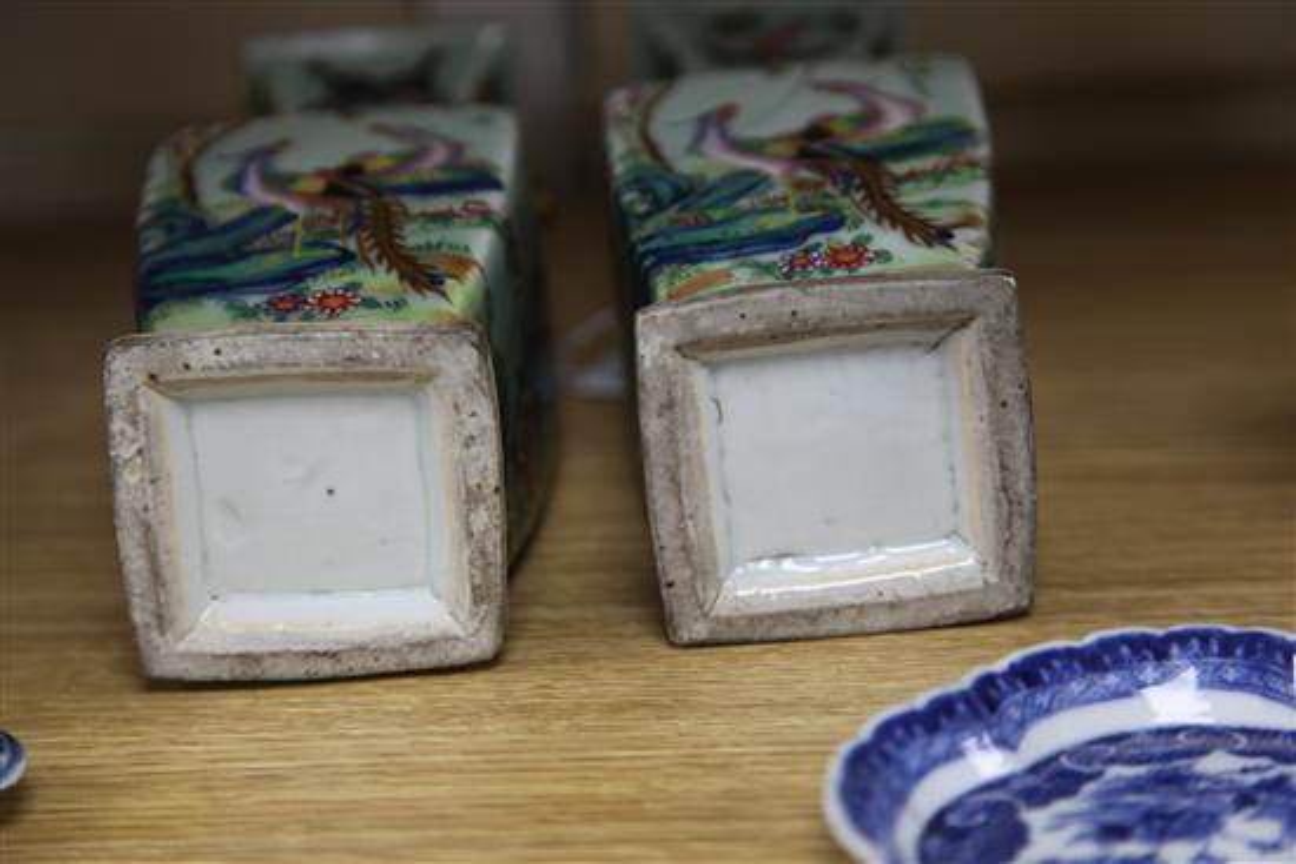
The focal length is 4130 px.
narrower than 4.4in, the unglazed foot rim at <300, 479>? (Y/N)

Y

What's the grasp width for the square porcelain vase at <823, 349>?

3.1in

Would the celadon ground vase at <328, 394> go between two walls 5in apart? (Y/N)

Y

